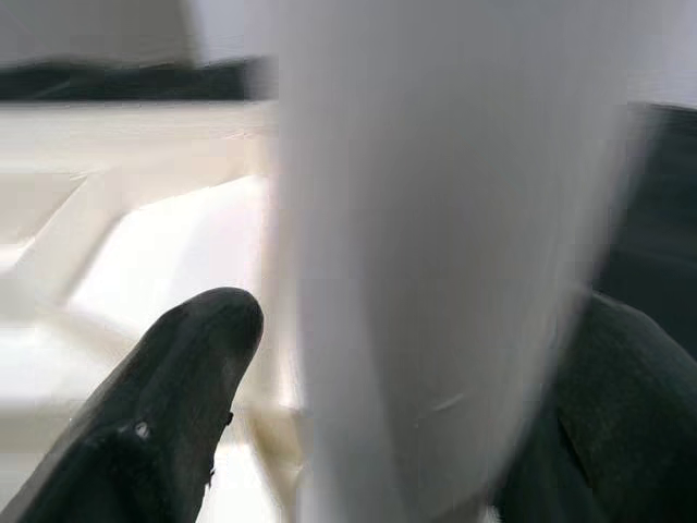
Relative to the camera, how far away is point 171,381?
0.063m

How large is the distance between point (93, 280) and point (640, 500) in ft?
0.780

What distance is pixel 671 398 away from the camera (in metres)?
0.061

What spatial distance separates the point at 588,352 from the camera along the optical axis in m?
0.073

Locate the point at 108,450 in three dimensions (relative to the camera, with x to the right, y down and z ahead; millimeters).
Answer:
(-31, 25, 55)

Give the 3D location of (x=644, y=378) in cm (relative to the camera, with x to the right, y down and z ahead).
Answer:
(4.4, 1.9, 6.5)

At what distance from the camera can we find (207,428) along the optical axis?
0.231 feet

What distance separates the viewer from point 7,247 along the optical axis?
0.232m

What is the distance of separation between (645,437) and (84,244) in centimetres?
26.8

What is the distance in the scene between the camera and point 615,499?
64mm

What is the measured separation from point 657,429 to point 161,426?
69mm

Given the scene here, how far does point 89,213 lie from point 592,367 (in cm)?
27.9

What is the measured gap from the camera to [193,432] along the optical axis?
0.218 feet

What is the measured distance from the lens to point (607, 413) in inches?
2.69

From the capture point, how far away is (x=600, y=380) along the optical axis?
7.0cm

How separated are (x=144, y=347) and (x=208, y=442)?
0.019m

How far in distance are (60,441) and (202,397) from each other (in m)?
0.019

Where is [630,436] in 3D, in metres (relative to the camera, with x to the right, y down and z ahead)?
(0.041, 0.027, 0.065)
